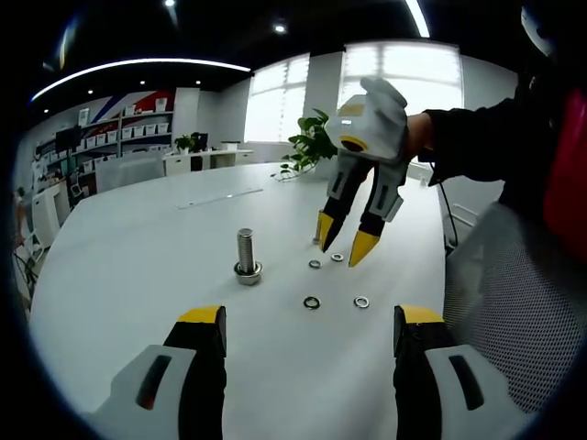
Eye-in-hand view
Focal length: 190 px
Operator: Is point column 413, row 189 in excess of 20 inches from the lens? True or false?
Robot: True
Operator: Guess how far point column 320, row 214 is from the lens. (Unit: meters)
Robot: 0.245
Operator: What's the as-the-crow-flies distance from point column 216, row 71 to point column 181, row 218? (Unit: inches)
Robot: 222.9
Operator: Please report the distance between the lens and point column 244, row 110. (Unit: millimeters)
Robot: 3995
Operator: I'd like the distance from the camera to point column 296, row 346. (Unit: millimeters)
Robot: 153
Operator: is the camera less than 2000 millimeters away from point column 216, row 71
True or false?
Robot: False
